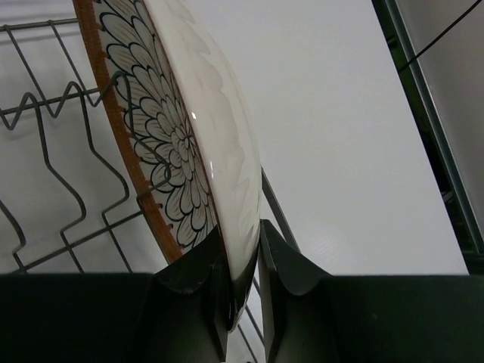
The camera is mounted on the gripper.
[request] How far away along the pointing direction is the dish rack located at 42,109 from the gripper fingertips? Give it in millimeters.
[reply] Depth-wise, along the approach, the dish rack located at 42,109 lies in front of the fingers by 130 mm.
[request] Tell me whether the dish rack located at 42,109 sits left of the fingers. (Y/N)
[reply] Y
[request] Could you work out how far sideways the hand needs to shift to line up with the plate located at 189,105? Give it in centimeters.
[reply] The side-to-side move that centers the gripper on the plate located at 189,105 is 1.3 cm left.
